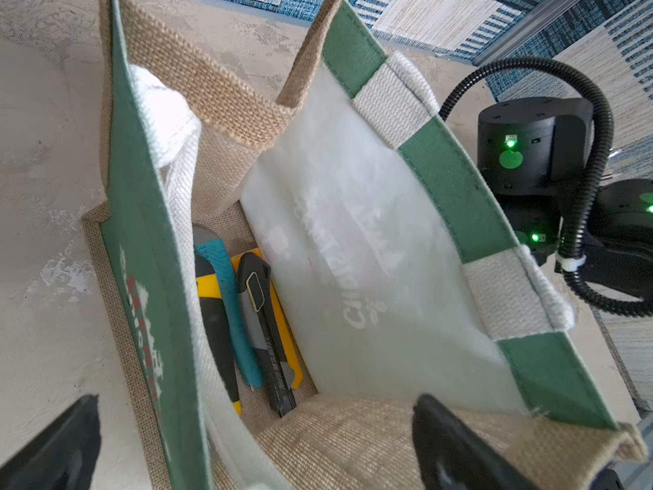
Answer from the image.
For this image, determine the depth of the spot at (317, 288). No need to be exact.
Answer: 12 in
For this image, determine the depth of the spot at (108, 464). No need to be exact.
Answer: 9 in
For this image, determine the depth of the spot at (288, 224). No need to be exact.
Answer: 12 in
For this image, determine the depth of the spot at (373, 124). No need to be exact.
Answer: 8 in
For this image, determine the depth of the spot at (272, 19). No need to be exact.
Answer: 20 in
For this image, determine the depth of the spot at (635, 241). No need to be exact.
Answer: 11 in
